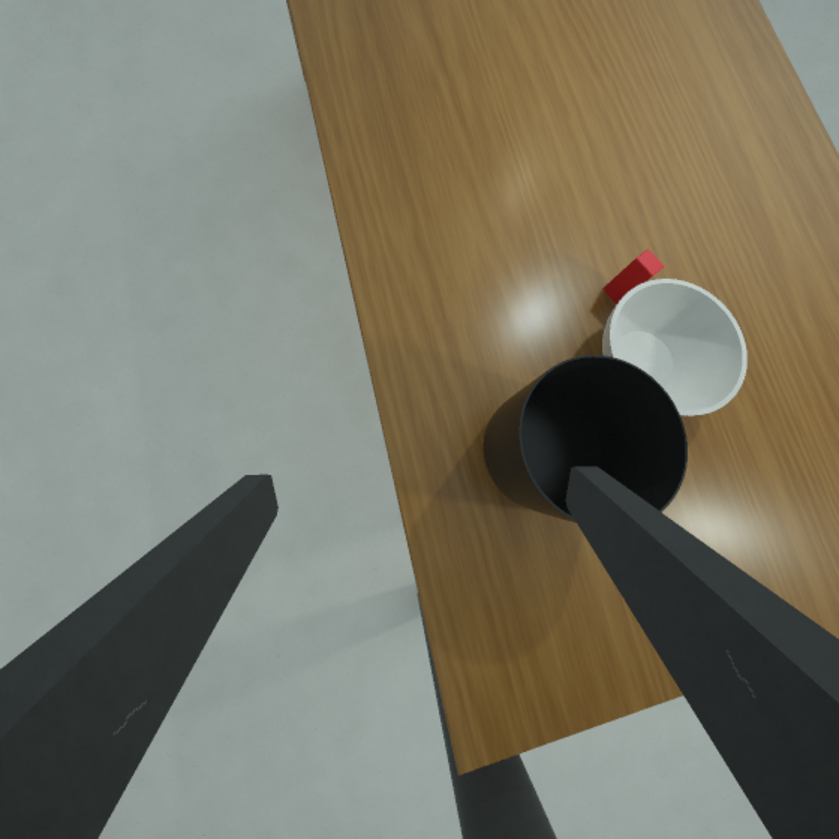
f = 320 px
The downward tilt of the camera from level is 79°.
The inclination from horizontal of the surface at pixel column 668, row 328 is 45°.
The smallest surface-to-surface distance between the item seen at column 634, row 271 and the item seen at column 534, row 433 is 5 in.
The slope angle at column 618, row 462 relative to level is 88°.
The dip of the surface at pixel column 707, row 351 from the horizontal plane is 56°.
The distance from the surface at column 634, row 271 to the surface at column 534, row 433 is 8 in.
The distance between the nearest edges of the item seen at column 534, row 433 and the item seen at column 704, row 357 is 1 in.
